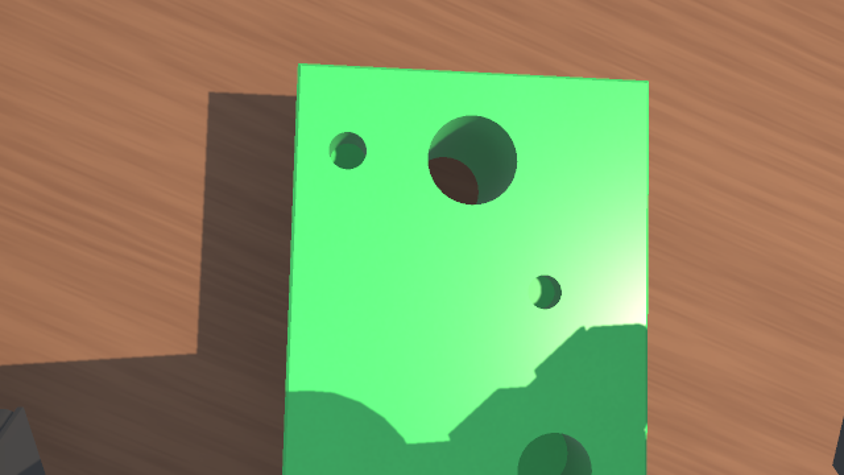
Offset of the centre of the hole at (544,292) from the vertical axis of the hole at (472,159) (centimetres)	2.4 cm
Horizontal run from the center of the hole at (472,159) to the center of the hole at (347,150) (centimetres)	2.0 cm
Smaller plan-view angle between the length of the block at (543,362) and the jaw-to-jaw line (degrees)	86°
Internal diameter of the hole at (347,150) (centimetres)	0.6 cm
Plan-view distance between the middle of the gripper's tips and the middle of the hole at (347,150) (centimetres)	4.0 cm
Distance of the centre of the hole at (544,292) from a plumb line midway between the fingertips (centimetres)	2.6 cm
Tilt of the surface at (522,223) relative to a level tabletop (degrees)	0°
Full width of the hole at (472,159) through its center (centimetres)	1.4 cm
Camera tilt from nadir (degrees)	6°
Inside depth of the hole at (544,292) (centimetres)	0.5 cm
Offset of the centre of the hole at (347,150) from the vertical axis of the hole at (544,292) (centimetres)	3.8 cm
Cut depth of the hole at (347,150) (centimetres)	1.0 cm
